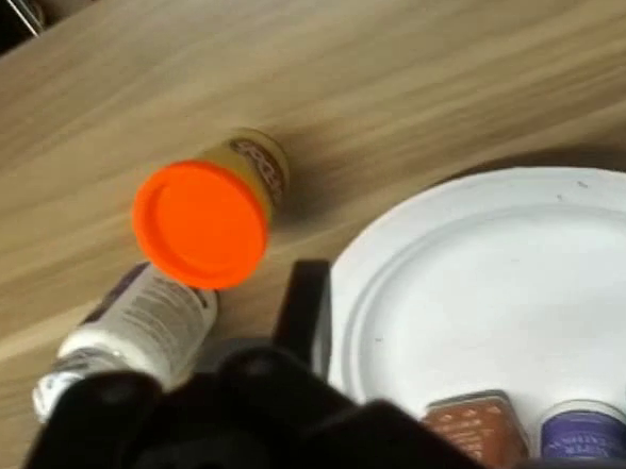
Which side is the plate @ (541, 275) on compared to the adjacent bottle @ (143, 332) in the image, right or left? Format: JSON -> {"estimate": "right"}
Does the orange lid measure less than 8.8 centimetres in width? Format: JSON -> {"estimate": true}
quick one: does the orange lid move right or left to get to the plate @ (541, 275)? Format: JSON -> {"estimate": "right"}
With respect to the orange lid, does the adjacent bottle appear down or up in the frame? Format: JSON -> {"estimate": "down"}
